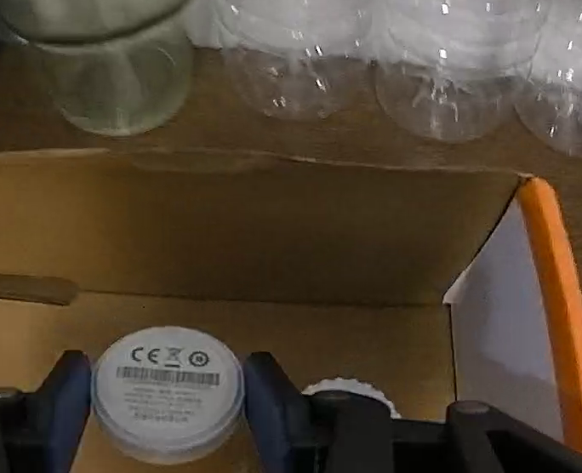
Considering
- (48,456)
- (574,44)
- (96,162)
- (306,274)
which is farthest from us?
(574,44)

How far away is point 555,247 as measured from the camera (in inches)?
5.42

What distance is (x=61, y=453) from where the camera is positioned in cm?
9.3

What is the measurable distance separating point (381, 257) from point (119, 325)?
85 mm

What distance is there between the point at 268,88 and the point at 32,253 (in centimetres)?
11.6

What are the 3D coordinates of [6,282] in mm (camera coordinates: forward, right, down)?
(198, -95, 16)

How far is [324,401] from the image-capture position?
0.102 m

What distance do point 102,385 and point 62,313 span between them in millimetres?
75

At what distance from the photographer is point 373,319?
202mm

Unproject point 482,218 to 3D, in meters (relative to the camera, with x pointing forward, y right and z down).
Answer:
(0.166, 0.052, -0.005)

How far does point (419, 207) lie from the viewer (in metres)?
0.162

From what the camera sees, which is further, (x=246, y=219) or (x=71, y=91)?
(x=71, y=91)

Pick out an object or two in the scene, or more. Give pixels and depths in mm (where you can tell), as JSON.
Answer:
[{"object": "CE label", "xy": [145, 356], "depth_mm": 137}, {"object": "small white ribbed cap", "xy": [373, 394]}]

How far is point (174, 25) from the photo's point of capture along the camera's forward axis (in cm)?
22.0

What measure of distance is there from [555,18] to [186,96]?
15.1 cm

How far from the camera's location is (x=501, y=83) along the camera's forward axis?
0.806 feet

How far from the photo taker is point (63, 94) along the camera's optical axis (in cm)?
23.0

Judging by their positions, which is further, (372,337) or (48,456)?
(372,337)
